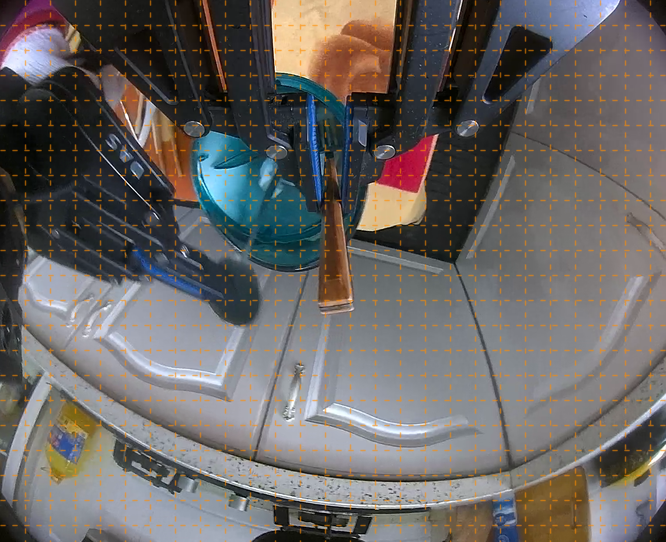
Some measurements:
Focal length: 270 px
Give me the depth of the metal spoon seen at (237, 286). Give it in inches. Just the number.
6.0
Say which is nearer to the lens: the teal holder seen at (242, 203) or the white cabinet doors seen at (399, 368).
teal holder
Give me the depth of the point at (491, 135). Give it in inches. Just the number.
23.2
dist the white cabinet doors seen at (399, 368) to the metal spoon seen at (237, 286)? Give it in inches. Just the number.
16.4
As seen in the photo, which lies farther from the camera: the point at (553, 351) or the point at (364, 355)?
point at (364, 355)
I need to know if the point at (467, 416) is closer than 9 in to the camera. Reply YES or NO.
NO.
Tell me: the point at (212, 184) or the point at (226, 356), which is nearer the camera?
point at (212, 184)
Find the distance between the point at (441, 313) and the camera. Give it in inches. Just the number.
24.8
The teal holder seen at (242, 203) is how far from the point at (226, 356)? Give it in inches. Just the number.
13.4
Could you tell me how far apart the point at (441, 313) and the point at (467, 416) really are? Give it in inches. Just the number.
11.0
